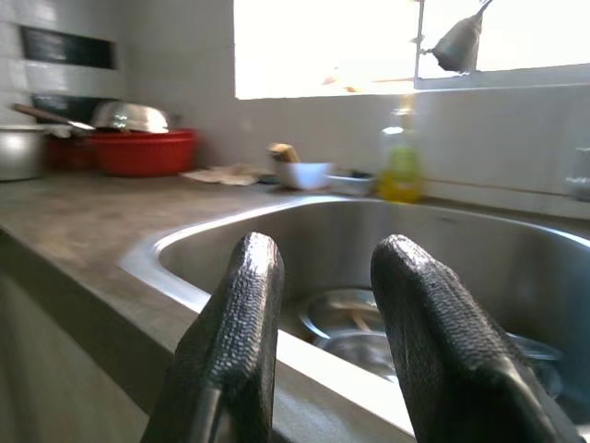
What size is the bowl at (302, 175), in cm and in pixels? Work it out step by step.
True span ~ 10.3 cm
Endpoints: (276, 175), (326, 176)
Span in the image = sqrt((326 - 276)**2 + (176 - 175)**2) = 50 px
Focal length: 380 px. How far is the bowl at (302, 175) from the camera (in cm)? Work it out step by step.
Distance = focal length * true span / span in the image = 380 * 10.3 / 50 = 78.3 cm
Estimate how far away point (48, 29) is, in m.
1.17
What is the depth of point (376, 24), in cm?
86.3
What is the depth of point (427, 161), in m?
0.68
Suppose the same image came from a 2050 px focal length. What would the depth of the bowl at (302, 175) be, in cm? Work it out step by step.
Distance = focal length * true span / span in the image = 2050 * 10.3 / 50 = 422.3 cm
